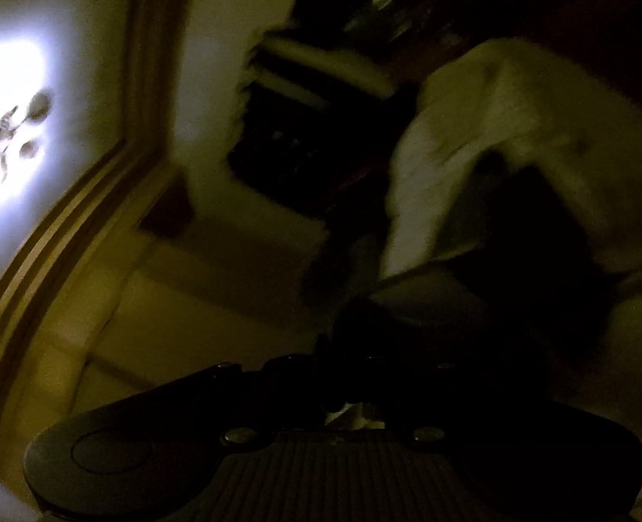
Q1. please estimate depth for the spot at [244, 232]
Options: 10.3 feet | 24.2 feet | 15.8 feet
A1. 10.3 feet

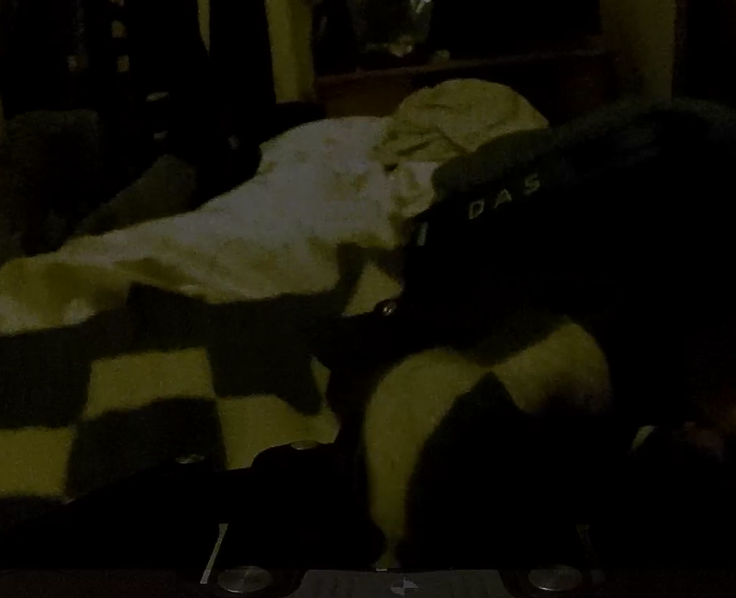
Q2. please estimate depth for the spot at [148, 280]
Options: 1.2 feet | 2.5 feet | 0.6 feet
A2. 1.2 feet

